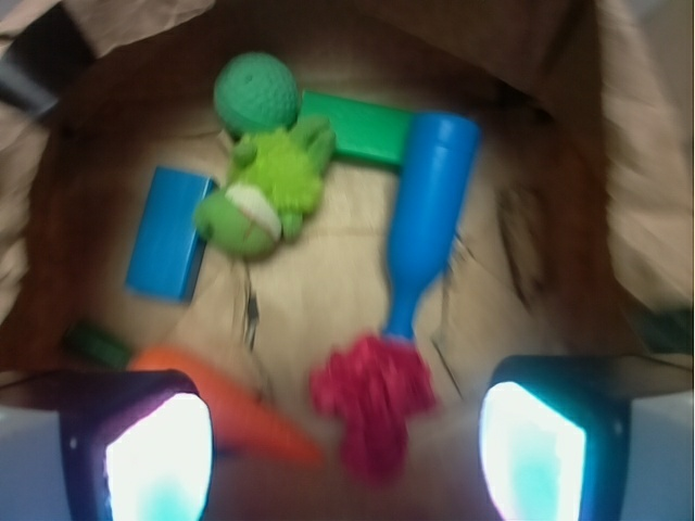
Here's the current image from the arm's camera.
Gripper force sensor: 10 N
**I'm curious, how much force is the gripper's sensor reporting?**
10 N

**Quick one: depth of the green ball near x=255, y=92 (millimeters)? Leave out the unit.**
158

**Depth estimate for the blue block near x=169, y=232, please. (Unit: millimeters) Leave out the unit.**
168

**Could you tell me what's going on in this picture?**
A robot's gripper is looking down into a brown box holding a few colourful objects, including a ball, a plush toy, two blocks, a bottle-shaped item and a carrot.

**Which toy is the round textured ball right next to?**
The green plush toy

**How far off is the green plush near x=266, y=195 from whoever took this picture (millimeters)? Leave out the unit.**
161

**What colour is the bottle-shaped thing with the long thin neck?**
Blue

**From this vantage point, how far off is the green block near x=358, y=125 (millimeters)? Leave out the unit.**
182

